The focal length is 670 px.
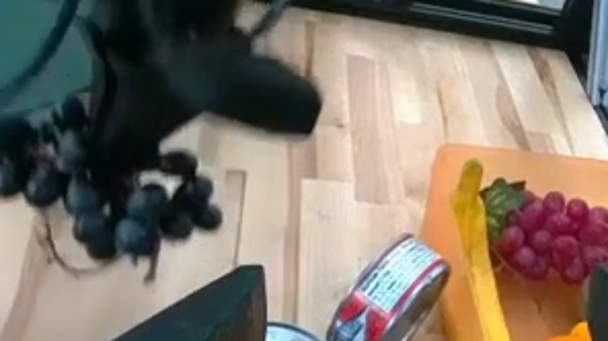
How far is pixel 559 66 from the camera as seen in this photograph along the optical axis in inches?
29.99

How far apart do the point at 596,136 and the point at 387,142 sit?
0.238 metres

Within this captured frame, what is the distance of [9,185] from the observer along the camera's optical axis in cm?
34.0

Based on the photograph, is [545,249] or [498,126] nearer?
[545,249]

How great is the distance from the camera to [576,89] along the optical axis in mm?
731

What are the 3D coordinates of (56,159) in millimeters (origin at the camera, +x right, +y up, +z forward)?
(-124, 6, 351)

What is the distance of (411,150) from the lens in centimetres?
60.0

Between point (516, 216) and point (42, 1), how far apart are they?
1.222 feet

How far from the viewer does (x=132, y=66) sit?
1.041 feet

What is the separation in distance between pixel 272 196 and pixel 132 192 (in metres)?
0.184

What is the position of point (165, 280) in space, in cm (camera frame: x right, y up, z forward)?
(-9.1, -7.3, 45.5)

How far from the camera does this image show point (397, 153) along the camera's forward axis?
1.949 feet

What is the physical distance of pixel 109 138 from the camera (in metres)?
0.344

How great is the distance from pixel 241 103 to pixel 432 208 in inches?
10.11

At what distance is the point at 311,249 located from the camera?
19.47 inches

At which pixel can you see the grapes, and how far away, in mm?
(89, 187), 350 mm

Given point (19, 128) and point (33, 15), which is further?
point (33, 15)

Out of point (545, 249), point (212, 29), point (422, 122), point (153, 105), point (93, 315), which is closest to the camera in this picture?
point (212, 29)
